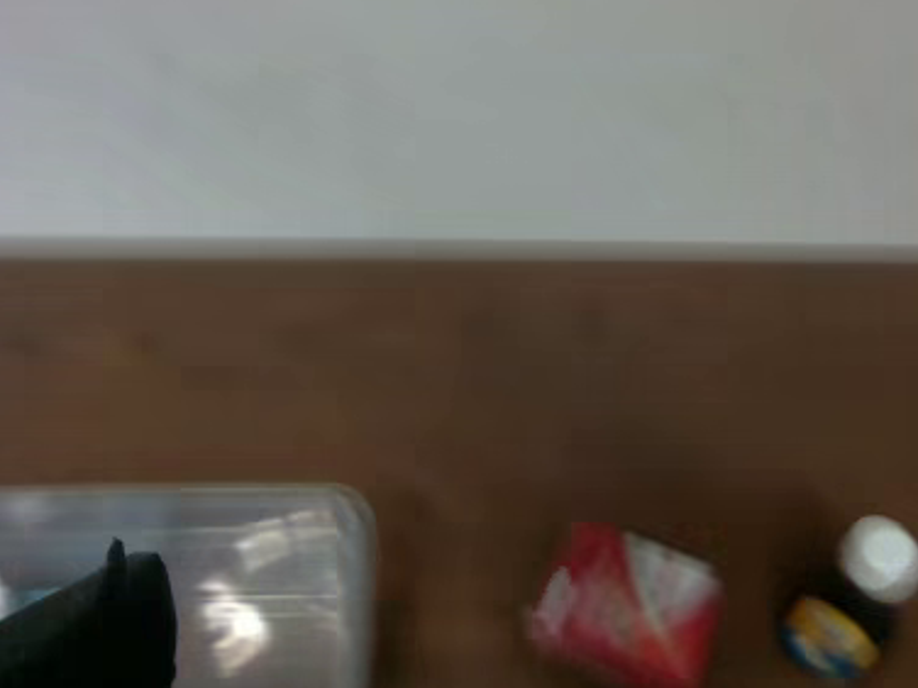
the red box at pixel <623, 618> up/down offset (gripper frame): down 242 millimeters
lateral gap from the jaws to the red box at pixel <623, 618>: right 30 millimeters
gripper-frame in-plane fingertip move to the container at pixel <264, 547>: left 158 millimeters, then down 202 millimeters
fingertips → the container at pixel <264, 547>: 362 millimeters
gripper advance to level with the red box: 249 millimeters
